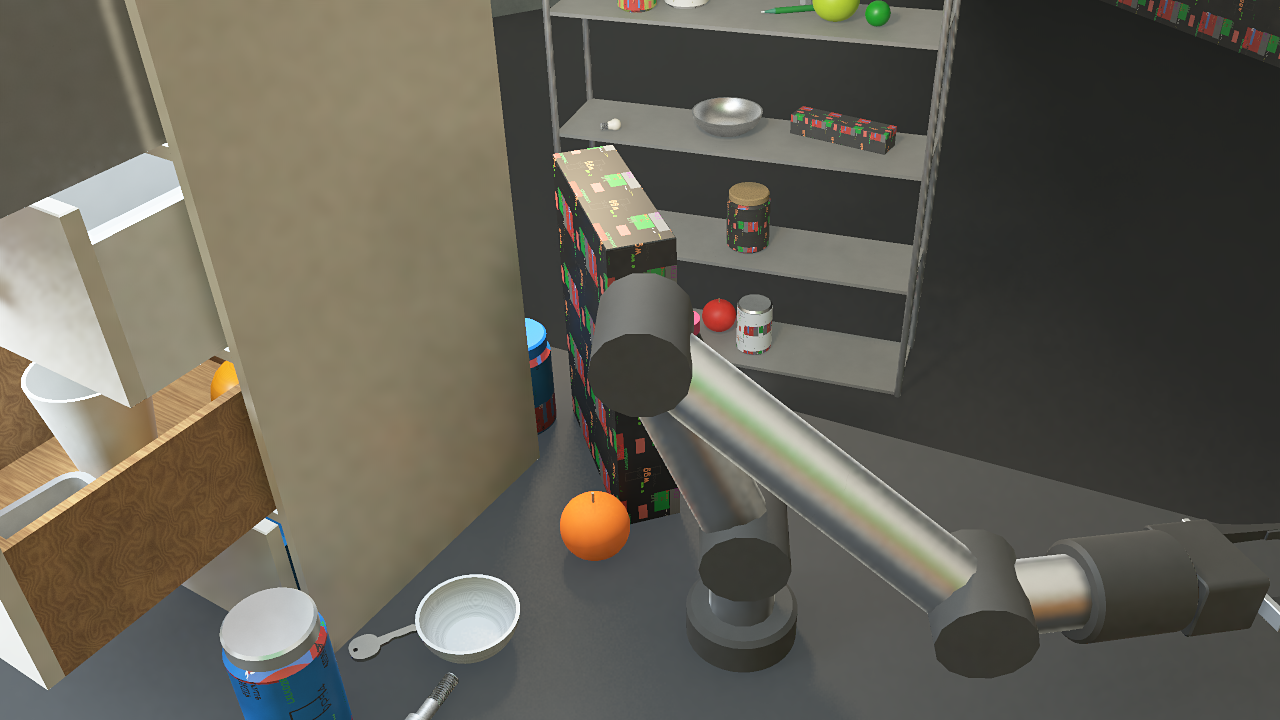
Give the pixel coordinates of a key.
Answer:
(374, 644)

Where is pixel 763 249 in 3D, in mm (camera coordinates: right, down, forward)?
(248, -222, 2243)

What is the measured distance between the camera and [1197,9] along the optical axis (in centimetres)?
377.4

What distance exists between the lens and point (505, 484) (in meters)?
1.032

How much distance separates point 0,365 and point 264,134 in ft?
1.028

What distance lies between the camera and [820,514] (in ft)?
2.357

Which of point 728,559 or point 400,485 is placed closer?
point 728,559

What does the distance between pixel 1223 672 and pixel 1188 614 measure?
0.140m

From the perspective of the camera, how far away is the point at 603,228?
2.798 ft

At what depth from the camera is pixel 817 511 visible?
0.718 meters

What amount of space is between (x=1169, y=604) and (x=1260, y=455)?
5.052ft

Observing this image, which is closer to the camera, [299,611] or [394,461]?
[299,611]

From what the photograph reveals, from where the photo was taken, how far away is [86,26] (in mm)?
576

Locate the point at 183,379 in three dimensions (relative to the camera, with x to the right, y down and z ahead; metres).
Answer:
(-0.380, 0.016, 0.929)

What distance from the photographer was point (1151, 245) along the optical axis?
2.684 metres

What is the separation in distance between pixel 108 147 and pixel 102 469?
1.019 feet

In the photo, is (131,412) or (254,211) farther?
(131,412)

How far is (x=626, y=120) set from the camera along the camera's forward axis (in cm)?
220.0

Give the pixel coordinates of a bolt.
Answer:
(435,698)
